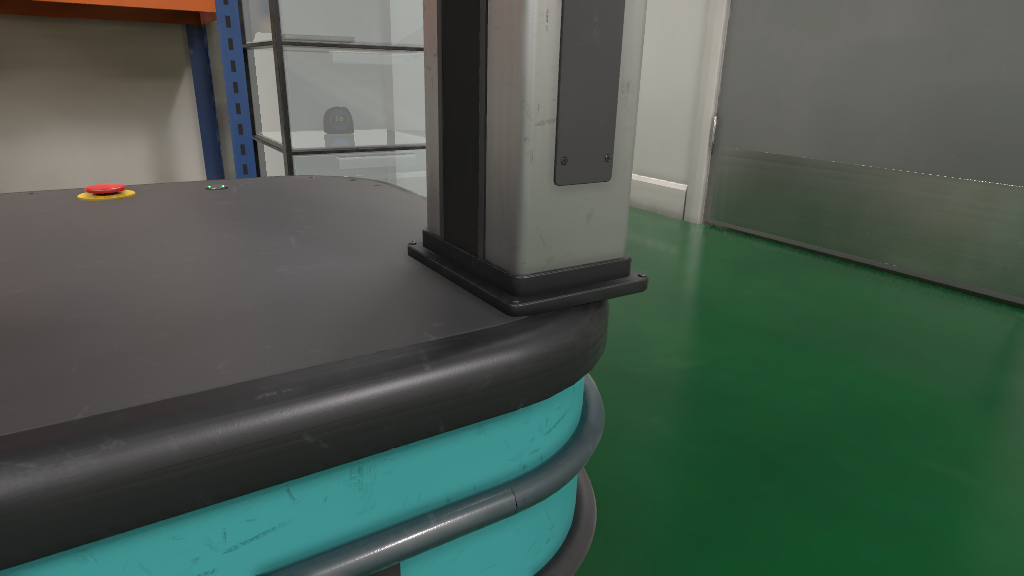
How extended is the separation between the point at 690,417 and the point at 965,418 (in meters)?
0.35

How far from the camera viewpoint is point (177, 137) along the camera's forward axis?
60.07 inches

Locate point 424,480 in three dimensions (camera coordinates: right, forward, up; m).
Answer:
(-0.044, 0.309, -0.096)

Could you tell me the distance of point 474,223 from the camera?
0.37 metres

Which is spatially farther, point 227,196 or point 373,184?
point 373,184

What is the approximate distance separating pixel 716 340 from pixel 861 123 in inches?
28.42

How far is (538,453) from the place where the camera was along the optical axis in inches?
13.89

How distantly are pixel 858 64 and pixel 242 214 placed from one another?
52.40 inches

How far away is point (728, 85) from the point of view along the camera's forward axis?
5.302 feet

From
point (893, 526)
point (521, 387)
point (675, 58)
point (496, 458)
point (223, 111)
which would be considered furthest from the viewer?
point (675, 58)

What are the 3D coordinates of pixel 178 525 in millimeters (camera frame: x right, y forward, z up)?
(-133, 247, -95)

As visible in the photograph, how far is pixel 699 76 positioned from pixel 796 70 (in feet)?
0.95

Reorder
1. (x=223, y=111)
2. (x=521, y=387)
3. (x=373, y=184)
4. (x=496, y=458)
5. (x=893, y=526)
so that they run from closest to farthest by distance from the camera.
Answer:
1. (x=521, y=387)
2. (x=496, y=458)
3. (x=893, y=526)
4. (x=373, y=184)
5. (x=223, y=111)

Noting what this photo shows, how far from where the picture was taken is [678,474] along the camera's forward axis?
64.9 centimetres

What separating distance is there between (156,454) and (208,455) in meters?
0.02

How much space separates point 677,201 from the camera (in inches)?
71.05

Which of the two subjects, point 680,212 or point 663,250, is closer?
point 663,250

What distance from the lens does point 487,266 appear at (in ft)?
1.17

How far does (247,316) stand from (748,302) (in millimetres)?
1012

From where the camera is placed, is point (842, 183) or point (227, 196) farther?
point (842, 183)

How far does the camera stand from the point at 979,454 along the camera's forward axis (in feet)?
2.29

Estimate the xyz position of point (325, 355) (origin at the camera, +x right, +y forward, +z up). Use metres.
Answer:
(-0.084, 0.280, -0.031)

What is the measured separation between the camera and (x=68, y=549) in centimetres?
21.5
